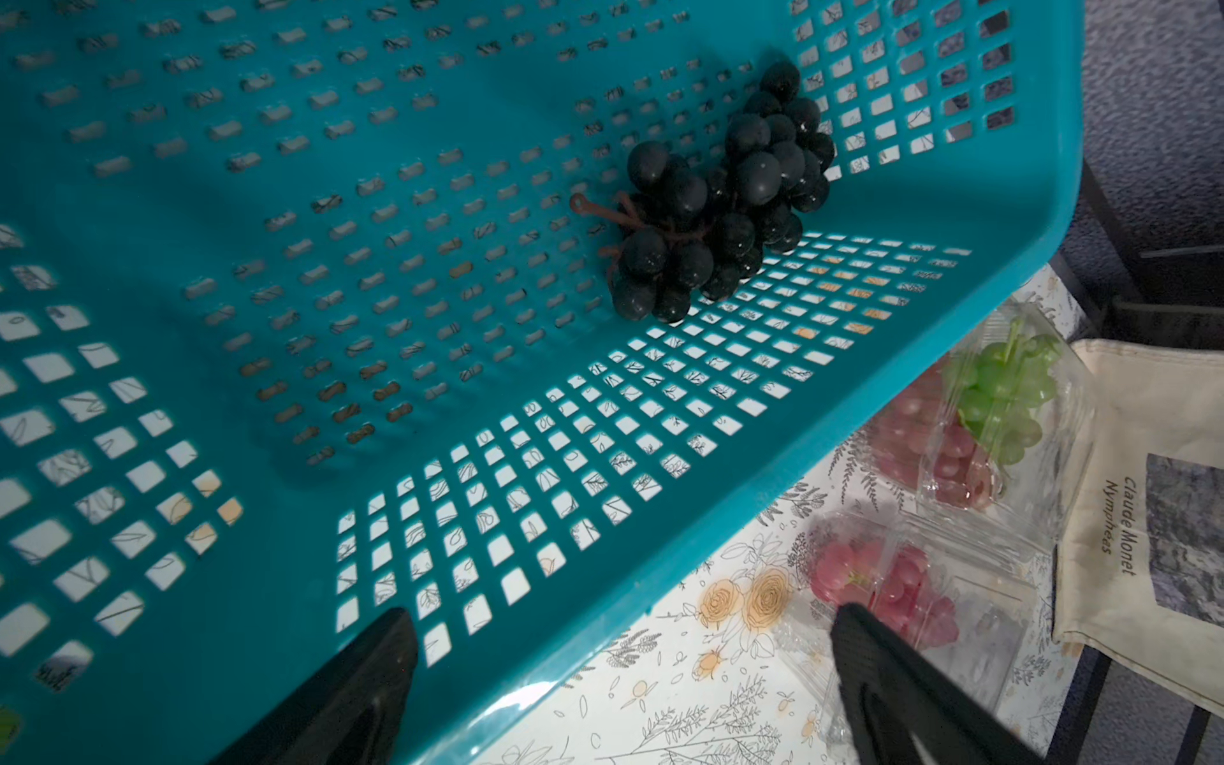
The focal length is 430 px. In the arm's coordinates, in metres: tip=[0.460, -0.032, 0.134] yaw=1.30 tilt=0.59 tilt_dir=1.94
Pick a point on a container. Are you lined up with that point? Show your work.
Container: at (338, 405)
Where the gripper would land: (605, 606)
Offset right in the image ≈ -0.059 m
Offset up in the image ≈ 0.033 m
Image right, in the arm's axes = (cos(yaw), sin(yaw)) = (cos(1.30), sin(1.30)) = (0.267, 0.964)
Image up, in the arm's axes = (-sin(yaw), cos(yaw)) = (-0.964, 0.267)
Move = offset right * image right + offset up * image up = -0.059 * (0.267, 0.964) + 0.033 * (-0.964, 0.267) = (-0.048, -0.048) m
Target = tip + move = (0.460, -0.032) + (-0.048, -0.048) = (0.412, -0.080) m
Length of the move = sqrt((-0.048)^2 + (-0.048)^2) = 0.068 m
Lined up (within 0.02 m)? 0.068 >= 0.02, so no
